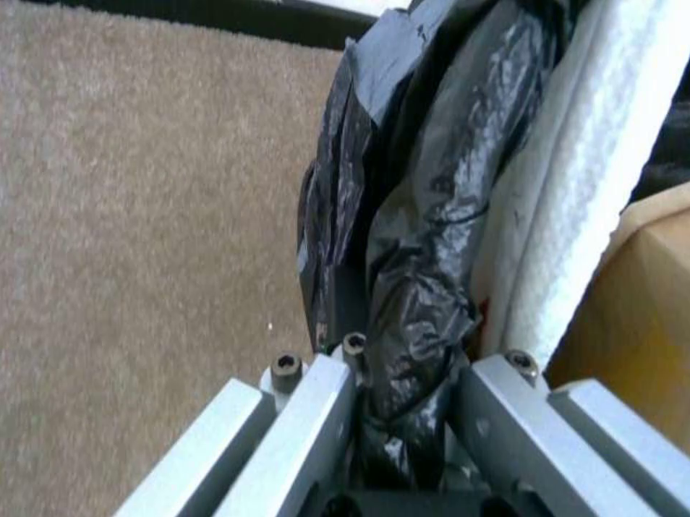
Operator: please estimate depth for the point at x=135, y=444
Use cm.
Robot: Roughly 32.3 centimetres.
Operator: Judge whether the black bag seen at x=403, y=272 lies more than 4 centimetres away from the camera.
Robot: yes
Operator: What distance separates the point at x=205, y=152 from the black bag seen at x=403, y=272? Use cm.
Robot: Roughly 37.8 centimetres.
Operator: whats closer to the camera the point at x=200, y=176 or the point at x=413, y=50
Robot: The point at x=413, y=50 sits closer.
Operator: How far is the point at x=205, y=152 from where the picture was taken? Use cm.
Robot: Roughly 40.6 centimetres.
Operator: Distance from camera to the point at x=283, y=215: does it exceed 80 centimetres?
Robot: no
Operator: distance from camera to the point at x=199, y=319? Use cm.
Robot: Its depth is about 36.9 centimetres.
